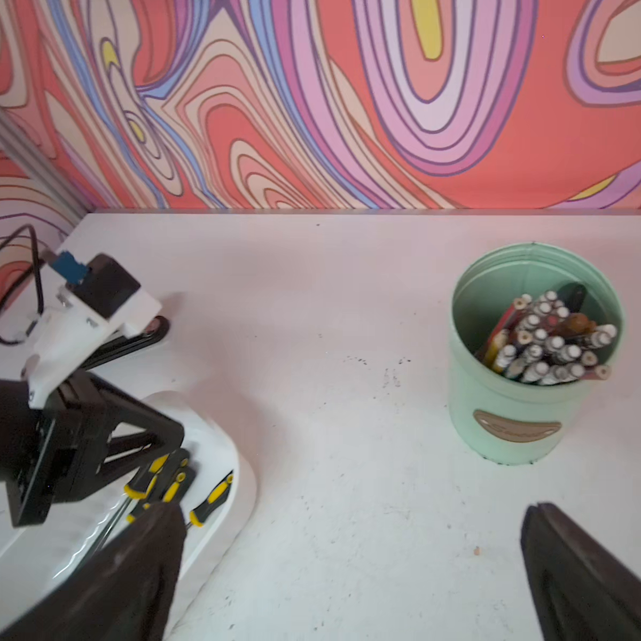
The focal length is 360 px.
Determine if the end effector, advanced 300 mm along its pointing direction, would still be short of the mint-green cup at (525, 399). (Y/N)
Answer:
N
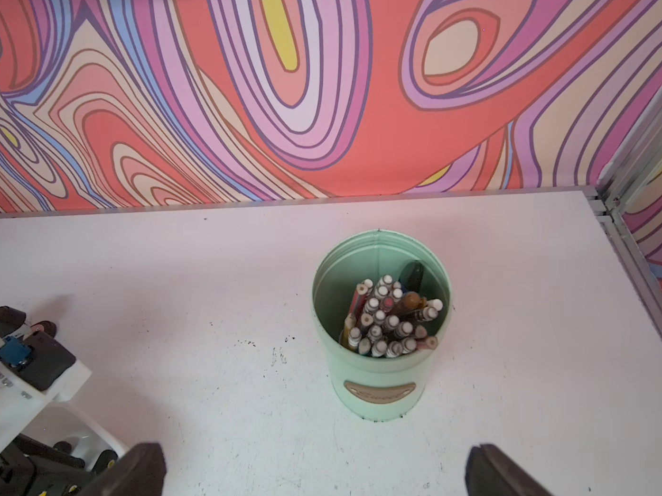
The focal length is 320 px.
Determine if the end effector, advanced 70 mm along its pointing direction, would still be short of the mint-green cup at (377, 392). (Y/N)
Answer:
Y
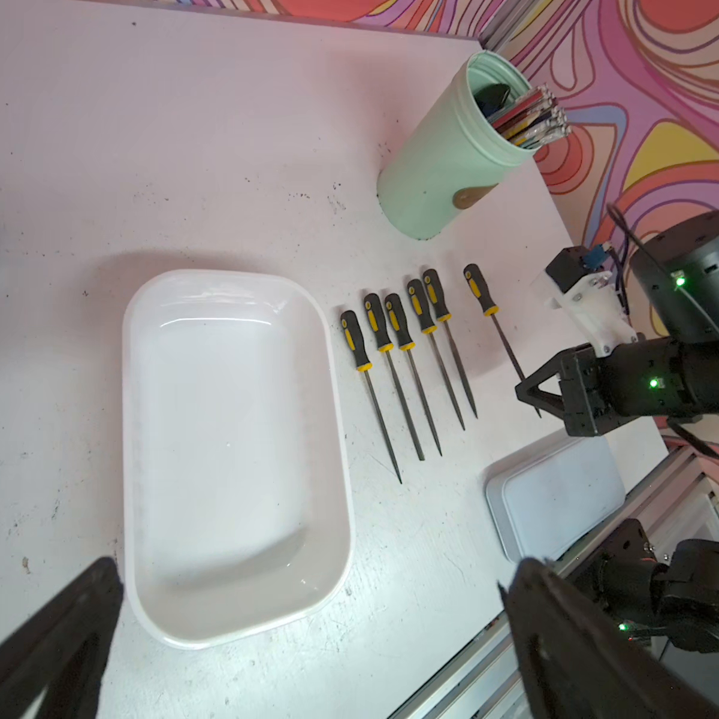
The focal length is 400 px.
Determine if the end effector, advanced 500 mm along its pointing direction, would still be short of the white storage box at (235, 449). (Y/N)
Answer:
N
